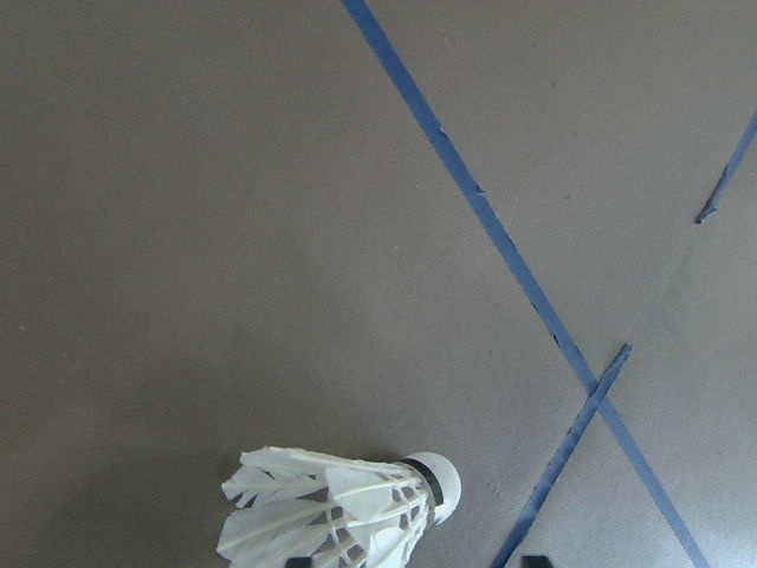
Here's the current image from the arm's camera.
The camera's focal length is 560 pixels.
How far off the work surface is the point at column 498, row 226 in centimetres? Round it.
Approx. 0 cm.
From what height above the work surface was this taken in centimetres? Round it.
Approx. 19 cm.
